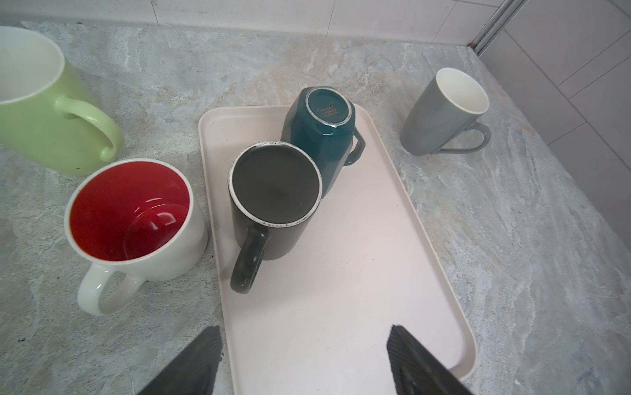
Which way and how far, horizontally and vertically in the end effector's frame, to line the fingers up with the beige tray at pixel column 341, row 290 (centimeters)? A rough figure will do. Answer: right by 4, down by 11
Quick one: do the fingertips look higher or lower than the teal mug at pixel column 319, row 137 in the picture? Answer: Lower.
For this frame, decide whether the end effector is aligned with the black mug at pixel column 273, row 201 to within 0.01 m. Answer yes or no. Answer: No.
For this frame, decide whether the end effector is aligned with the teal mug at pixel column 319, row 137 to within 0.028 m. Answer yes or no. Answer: No.
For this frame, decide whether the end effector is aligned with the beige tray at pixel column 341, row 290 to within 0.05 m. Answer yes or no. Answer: No.
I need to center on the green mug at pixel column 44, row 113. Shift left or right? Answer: left
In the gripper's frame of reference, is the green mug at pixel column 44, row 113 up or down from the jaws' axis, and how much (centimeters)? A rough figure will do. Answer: up by 7
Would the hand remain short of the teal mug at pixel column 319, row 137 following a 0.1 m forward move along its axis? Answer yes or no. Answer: Yes.
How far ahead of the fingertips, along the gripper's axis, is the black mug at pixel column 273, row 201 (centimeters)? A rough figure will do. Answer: 10
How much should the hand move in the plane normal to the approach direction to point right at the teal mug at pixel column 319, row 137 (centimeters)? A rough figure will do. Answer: right by 1, up by 5
